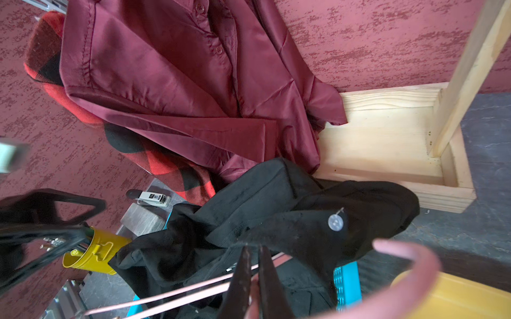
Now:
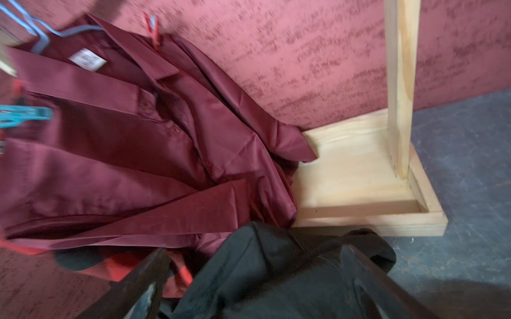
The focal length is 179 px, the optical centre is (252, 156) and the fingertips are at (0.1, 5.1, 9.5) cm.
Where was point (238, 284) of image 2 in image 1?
[263, 203]
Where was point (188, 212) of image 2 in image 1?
[224, 130]
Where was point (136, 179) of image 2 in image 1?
[182, 82]
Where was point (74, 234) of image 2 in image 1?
[127, 112]
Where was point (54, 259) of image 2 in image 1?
[105, 135]
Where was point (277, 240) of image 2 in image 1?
[304, 177]
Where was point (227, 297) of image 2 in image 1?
[248, 212]
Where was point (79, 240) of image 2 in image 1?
[133, 118]
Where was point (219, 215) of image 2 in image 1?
[250, 144]
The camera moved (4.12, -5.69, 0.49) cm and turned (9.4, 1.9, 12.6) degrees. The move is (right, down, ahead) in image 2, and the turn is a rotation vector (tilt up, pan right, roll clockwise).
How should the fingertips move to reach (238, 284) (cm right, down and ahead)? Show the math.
Same point in image 1: (263, 203)
Lens distortion: small, but non-square pixels can throw off triangulation
Estimated depth: about 24.3 cm
Right of the camera: about -1.9 cm
Down from the camera: about 16.2 cm
Offset = (right, down, depth) - fingertips = (-1.9, 16.2, 24.3) - (0.1, 5.1, 9.5) = (-2.0, 11.1, 14.8) cm
Would closing now pinch that exact spot? no
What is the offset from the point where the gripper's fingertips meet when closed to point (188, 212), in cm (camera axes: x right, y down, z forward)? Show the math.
Same point in image 1: (224, 130)
Lens distortion: small, but non-square pixels can throw off triangulation
Estimated depth: about 25.4 cm
Right of the camera: about -9.1 cm
Down from the camera: about 7.5 cm
Offset = (right, down, depth) - fingertips = (-9.1, 7.5, 25.4) - (0.1, 5.1, 9.5) = (-9.2, 2.4, 15.9) cm
Would closing now pinch that exact spot? no
